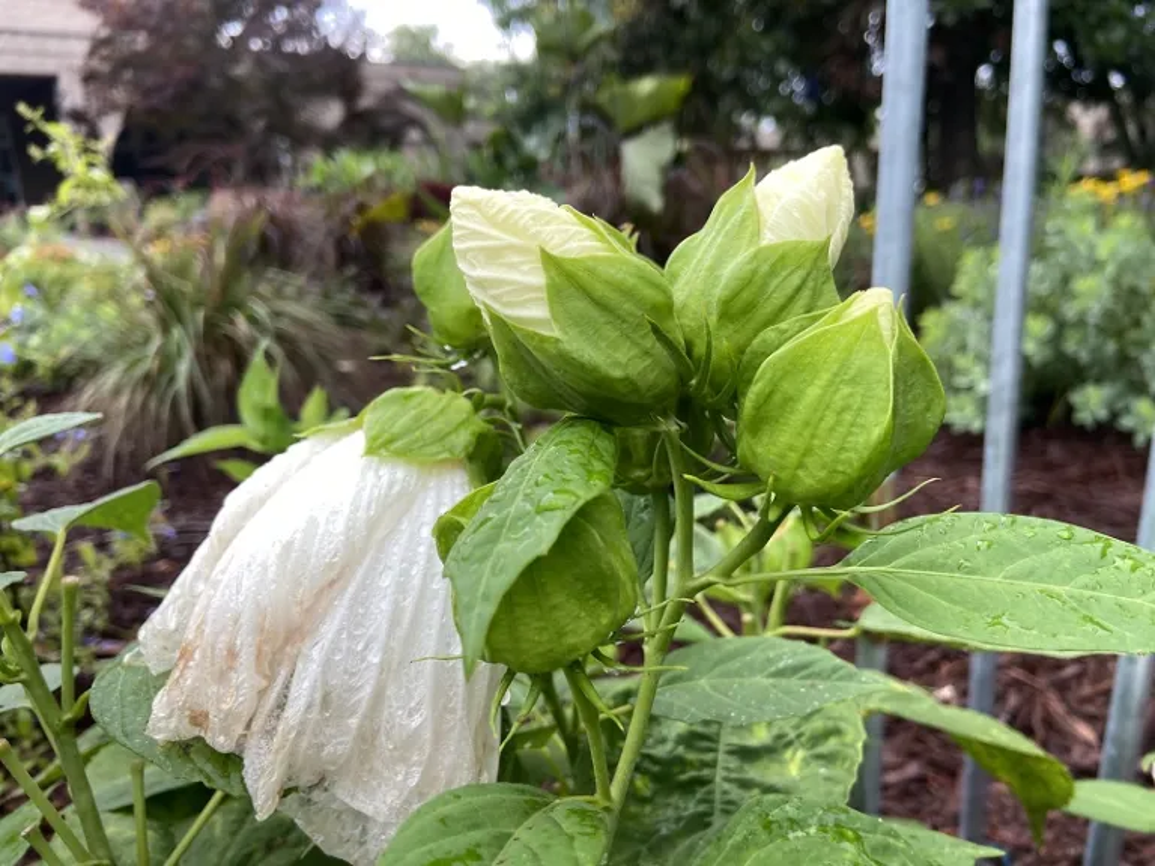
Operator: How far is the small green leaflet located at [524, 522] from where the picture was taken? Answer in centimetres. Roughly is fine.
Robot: 31 centimetres
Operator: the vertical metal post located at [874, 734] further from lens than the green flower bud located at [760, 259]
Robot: yes
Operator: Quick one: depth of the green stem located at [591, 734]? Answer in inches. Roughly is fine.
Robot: 15 inches
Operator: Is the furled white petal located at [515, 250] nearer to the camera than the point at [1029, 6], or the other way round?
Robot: the furled white petal located at [515, 250]
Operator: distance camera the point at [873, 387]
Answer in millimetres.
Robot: 327 millimetres
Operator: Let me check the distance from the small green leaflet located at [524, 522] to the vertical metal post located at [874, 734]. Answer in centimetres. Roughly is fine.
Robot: 44 centimetres
